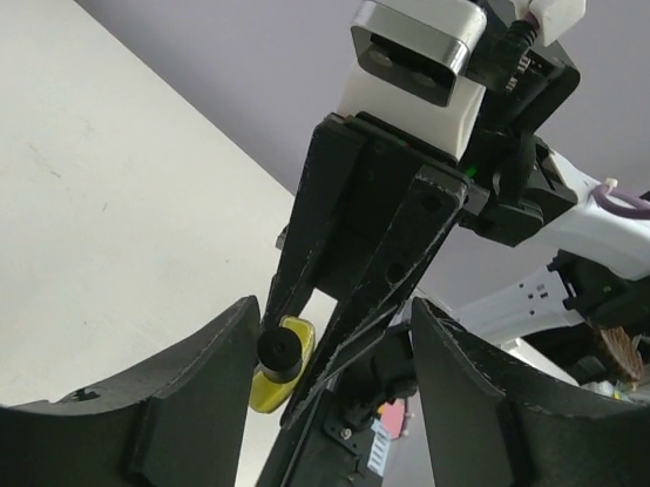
Please tell me the depth of point (380, 290) as seen from the camera. Roughly is fine.
Answer: 20 cm
quick q: point (613, 430) under 10 cm from the cam? Return a boolean.
Answer: True
Point (519, 31) is how far from the camera? Roughly is fine.
Answer: 15 cm
the depth at point (332, 127)? Roughly is fine.
Answer: 19 cm
From the camera, how far is point (525, 164)? Roughly is fine.
Answer: 26 cm
dist point (332, 127) to point (285, 200)? Roughly is fine.
Answer: 64 cm
Find the distance between point (331, 108) and the camera. Roughly is fine.
Answer: 78 cm
Estimate the true distance between point (613, 430) and point (331, 108). Roughly is fine.
Answer: 78 cm
